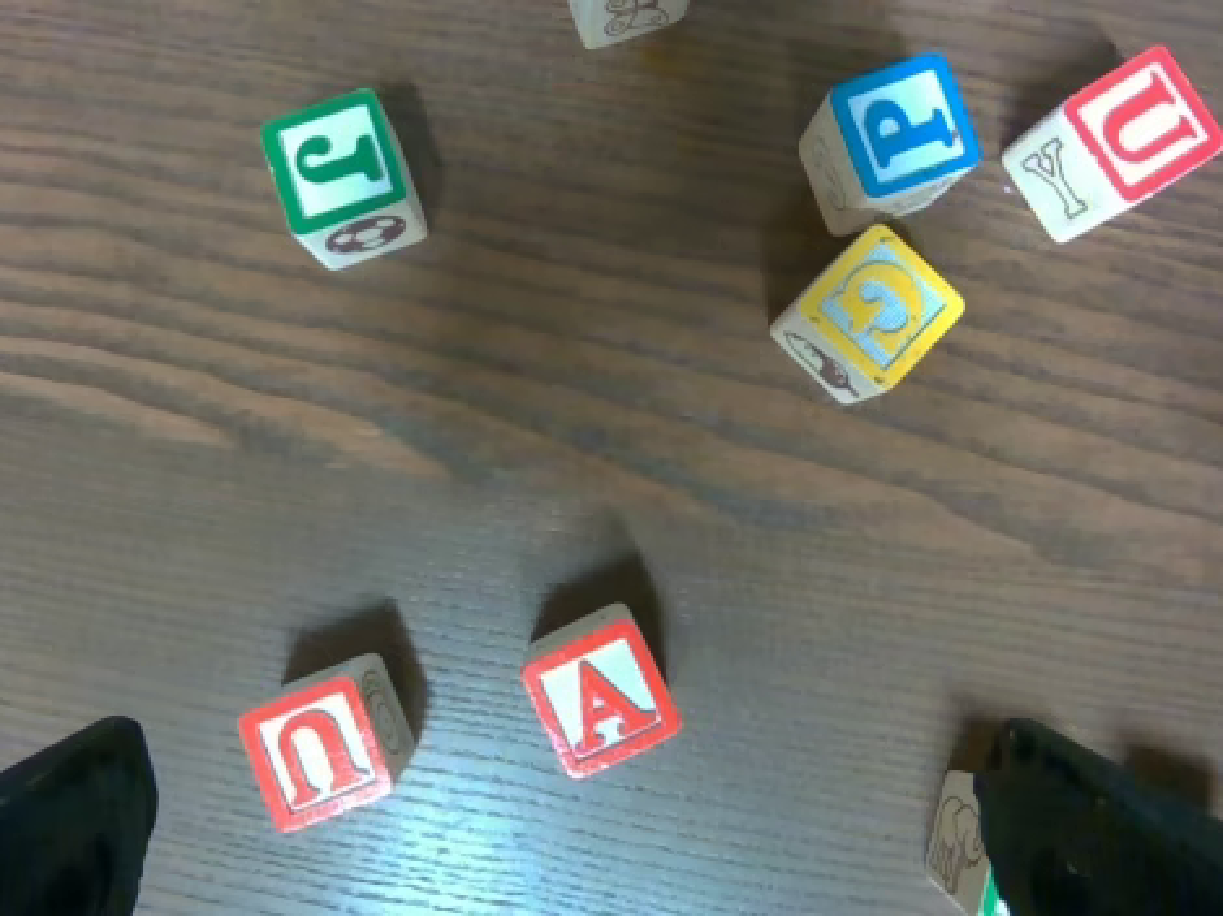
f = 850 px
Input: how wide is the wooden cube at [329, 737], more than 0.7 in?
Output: yes
